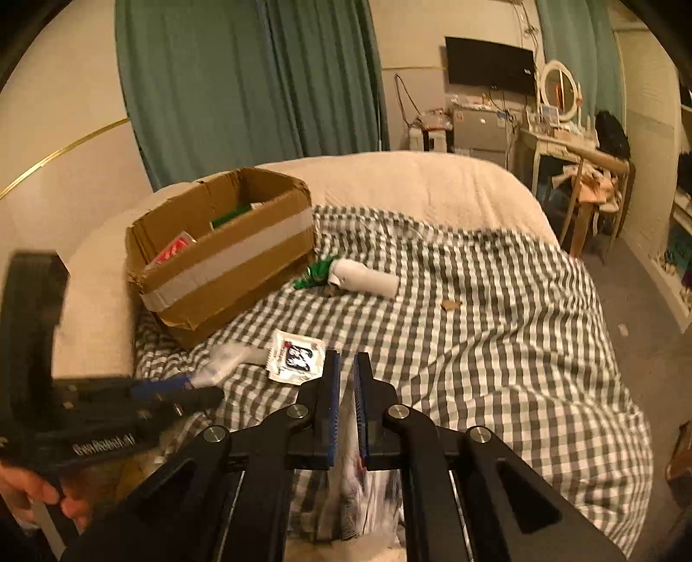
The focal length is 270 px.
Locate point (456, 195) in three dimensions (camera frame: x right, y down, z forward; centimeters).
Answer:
(21.9, -18.8, 47.4)

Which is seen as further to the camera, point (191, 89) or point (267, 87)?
point (267, 87)

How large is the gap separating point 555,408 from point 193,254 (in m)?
0.416

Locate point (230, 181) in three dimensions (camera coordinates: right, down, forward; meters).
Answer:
(-0.232, -0.218, 0.467)

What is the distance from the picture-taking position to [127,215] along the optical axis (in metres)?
0.617

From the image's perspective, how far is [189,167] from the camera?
1206 millimetres

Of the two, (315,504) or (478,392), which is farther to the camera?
(478,392)

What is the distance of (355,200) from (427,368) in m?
0.374

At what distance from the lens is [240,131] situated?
61.46 inches

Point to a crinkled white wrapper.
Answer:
(363,497)

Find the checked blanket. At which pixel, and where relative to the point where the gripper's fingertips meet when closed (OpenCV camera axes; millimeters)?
(497, 328), offset (177, 9, 146)

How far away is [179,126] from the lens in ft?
3.463

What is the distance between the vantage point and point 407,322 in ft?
1.091

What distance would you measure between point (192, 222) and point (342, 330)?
35.5cm

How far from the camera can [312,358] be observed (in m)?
0.294

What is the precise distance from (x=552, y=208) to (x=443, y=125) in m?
1.014

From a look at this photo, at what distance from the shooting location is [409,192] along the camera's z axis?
513 mm

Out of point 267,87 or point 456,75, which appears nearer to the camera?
point 456,75

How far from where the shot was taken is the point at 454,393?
244mm
